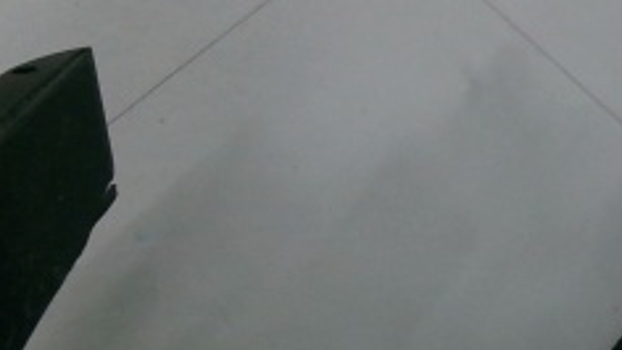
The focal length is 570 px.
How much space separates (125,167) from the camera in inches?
5.07

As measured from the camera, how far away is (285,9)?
0.139m

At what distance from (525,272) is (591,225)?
0.019 meters

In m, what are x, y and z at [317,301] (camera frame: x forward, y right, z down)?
(0.122, 0.002, 0.026)

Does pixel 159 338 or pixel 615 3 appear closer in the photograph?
pixel 159 338

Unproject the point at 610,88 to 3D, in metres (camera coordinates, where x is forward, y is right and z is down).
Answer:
(0.134, 0.073, -0.021)

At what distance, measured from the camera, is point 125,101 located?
0.133m

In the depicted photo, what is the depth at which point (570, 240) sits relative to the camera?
0.410 feet

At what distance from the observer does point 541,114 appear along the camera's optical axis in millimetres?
132

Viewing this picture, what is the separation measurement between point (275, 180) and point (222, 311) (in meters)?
0.030

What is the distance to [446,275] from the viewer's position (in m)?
0.123

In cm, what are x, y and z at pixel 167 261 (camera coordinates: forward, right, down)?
(12.4, -3.0, 1.8)

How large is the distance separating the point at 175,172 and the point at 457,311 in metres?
0.068

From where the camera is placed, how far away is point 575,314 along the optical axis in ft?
0.397

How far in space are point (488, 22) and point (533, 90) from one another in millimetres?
21

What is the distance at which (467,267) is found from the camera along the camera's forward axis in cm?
12.3

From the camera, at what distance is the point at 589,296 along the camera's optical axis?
12.2 cm

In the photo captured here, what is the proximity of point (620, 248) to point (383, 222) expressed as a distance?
2.09 inches

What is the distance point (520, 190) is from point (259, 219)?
0.059 m
